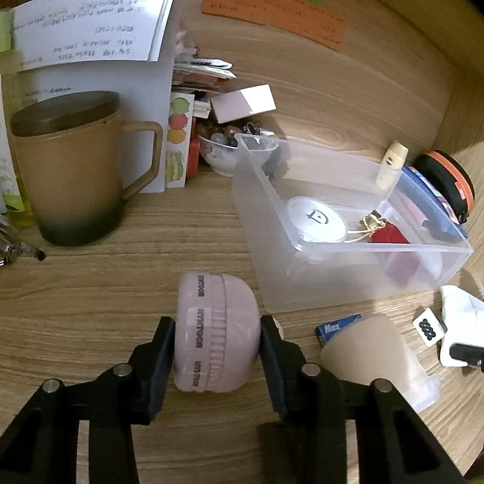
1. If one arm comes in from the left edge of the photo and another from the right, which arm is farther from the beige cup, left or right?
left
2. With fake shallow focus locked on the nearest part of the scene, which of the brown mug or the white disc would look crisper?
the brown mug
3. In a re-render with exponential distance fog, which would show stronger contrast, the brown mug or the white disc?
the brown mug
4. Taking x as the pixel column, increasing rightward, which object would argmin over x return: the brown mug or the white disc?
the brown mug
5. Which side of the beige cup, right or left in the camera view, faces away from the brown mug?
right
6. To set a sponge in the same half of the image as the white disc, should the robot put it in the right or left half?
right
